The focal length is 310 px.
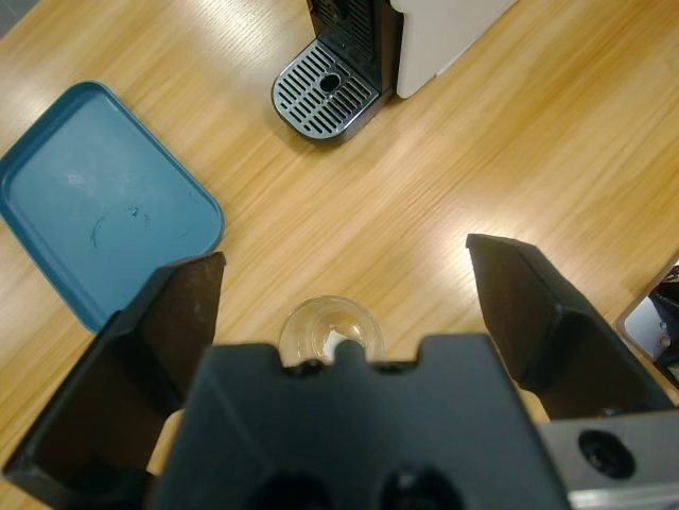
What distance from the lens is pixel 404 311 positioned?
28.1 centimetres

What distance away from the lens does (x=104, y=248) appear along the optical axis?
1.003ft

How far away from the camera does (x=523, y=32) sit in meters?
0.299

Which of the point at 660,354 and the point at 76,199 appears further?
the point at 76,199

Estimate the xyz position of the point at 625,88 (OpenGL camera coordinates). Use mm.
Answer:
(262, 175, -287)

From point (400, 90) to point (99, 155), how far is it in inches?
11.96

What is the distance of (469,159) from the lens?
0.290 metres

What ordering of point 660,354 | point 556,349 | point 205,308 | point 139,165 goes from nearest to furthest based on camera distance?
1. point 556,349
2. point 205,308
3. point 660,354
4. point 139,165

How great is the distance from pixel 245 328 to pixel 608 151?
36.8 centimetres

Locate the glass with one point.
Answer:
(331, 333)

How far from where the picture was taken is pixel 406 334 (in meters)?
0.279

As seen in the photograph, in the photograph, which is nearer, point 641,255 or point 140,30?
point 641,255

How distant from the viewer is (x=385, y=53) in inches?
9.21

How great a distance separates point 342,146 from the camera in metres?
0.300

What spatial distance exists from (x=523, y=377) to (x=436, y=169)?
24.3 cm

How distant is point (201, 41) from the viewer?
320mm

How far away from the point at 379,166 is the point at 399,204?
42 millimetres

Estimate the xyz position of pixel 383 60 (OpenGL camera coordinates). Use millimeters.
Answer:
(28, 164, -239)
